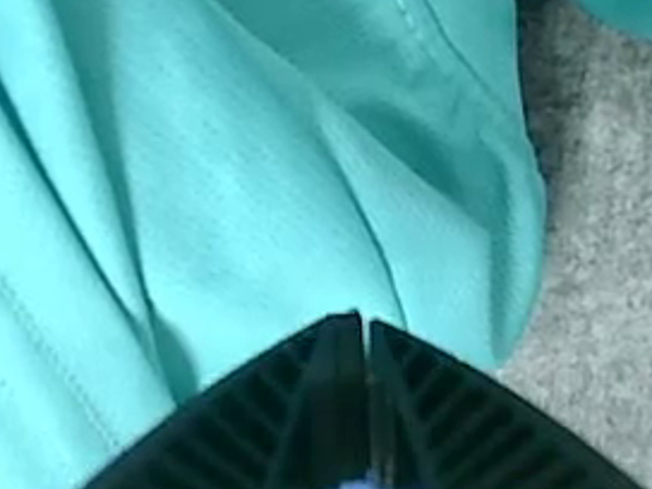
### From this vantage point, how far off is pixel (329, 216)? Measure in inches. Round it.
6 inches

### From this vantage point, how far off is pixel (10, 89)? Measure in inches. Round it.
5 inches

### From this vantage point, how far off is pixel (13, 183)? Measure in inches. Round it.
5 inches

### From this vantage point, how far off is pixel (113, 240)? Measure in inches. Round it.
5 inches

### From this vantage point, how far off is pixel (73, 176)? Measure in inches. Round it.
5 inches

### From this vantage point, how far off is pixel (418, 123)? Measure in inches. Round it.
6 inches

